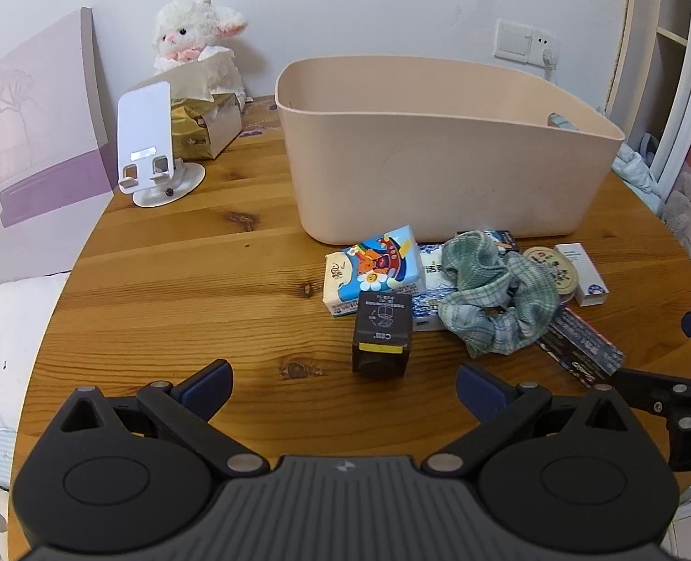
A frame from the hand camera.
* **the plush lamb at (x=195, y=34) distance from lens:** 380 millimetres
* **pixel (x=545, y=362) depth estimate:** 203 millimetres
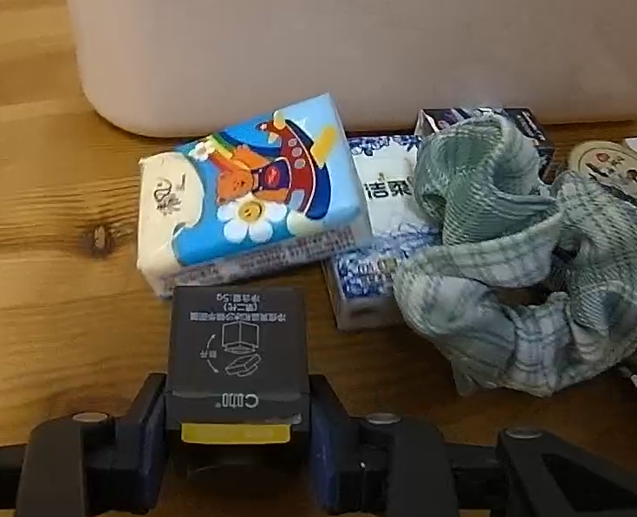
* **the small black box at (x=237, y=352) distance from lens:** 138 millimetres
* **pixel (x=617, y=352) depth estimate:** 176 millimetres
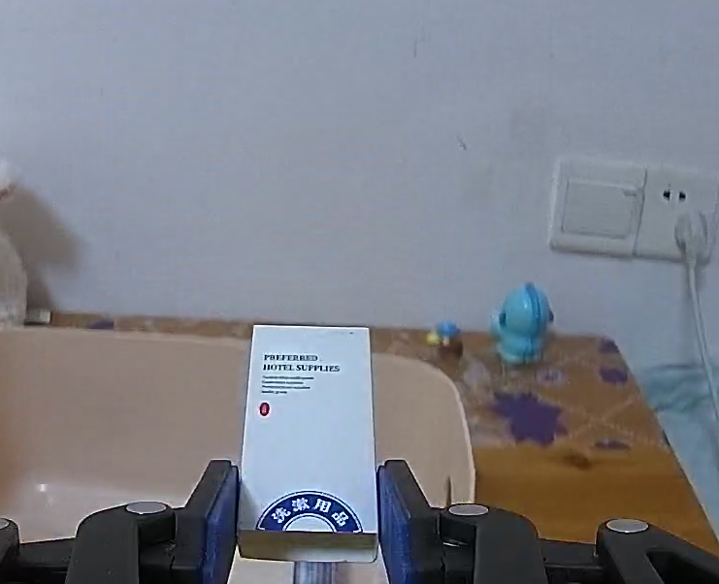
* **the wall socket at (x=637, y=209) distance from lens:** 656 millimetres
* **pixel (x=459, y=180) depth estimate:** 658 millimetres
